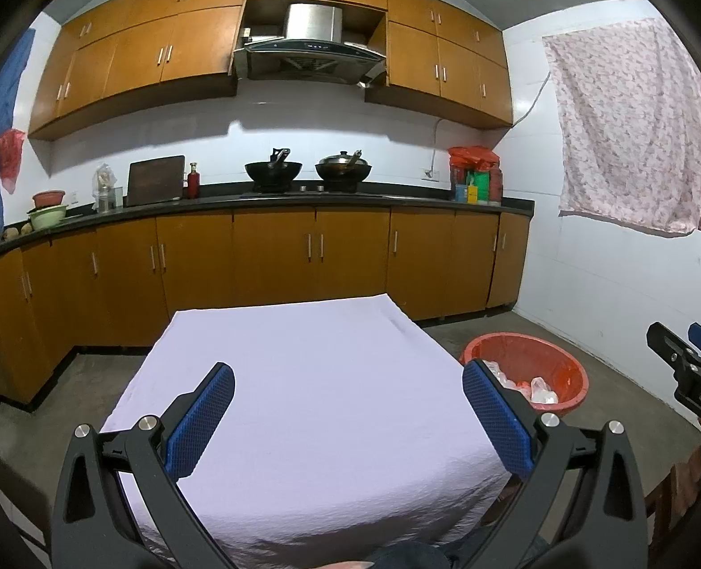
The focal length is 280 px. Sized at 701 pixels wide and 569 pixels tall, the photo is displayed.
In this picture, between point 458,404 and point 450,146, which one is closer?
point 458,404

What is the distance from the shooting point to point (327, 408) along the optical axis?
351 millimetres

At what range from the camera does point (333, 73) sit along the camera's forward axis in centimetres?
136.7

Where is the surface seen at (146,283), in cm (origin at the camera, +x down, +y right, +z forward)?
(-0.4, -97.4, 104.7)

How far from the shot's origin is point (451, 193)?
194.4 centimetres

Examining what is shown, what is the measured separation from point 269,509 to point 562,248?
1.958 metres

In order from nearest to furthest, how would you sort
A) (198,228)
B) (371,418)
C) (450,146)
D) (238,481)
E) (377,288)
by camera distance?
(238,481) → (371,418) → (198,228) → (377,288) → (450,146)

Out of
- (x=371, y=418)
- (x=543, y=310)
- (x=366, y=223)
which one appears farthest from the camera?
(x=543, y=310)

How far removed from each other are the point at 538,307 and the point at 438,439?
1823 mm

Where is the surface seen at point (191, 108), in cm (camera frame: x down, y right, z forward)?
(-113.5, -102.2, 127.7)

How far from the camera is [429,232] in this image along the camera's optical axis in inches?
55.90

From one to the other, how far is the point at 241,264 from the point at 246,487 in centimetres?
108.2

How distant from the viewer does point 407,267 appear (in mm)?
1444

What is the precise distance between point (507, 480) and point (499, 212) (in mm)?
1628

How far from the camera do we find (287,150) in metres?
1.069

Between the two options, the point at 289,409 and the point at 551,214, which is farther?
the point at 551,214

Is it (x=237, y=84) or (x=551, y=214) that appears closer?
(x=237, y=84)

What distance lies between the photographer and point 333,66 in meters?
1.258

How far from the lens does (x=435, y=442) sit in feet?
0.947

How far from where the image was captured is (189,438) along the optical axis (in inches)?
2.67

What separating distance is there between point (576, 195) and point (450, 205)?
2.880ft

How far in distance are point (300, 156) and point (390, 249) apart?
0.863 m

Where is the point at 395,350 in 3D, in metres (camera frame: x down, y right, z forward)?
(0.123, 0.085, 0.502)
